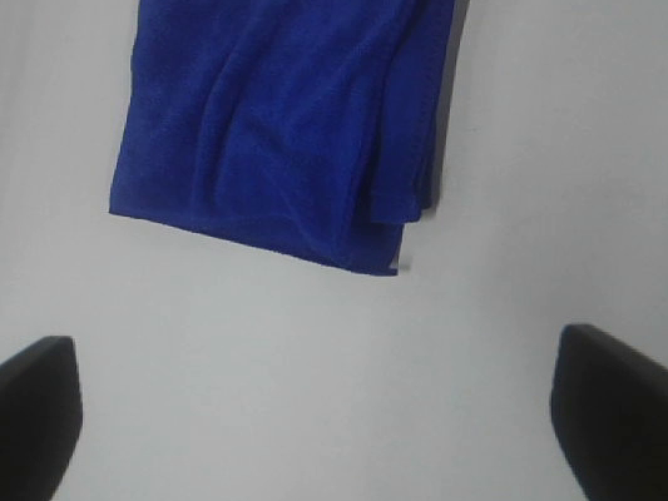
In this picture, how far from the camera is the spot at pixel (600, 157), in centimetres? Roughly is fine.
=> 27 cm
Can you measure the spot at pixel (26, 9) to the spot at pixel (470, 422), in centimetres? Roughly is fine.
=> 36 cm
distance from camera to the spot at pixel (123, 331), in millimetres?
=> 361 mm
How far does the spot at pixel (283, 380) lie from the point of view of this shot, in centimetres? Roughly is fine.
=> 33 cm
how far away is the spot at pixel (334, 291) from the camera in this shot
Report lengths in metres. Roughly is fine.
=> 0.32 m
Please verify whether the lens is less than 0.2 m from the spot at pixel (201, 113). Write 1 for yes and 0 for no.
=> 0
